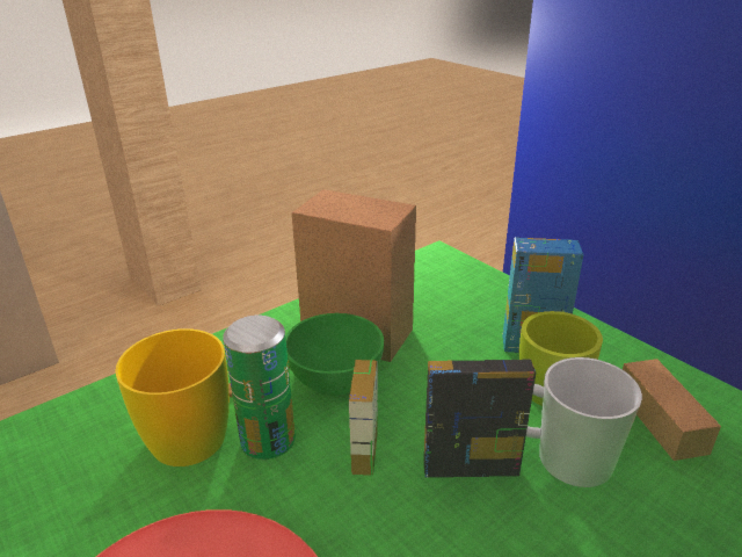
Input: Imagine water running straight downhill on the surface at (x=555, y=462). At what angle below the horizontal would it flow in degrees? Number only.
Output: 85
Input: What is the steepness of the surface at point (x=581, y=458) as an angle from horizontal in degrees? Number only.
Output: 86
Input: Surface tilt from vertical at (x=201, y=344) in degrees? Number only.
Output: 1
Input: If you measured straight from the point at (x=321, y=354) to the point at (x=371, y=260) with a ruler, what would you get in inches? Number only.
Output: 5
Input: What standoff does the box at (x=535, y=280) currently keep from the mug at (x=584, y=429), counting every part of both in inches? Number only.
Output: 5
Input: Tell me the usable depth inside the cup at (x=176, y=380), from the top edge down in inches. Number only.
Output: 4
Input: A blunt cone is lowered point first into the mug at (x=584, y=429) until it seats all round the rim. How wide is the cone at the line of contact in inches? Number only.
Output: 3
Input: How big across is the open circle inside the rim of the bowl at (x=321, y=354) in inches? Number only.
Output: 4
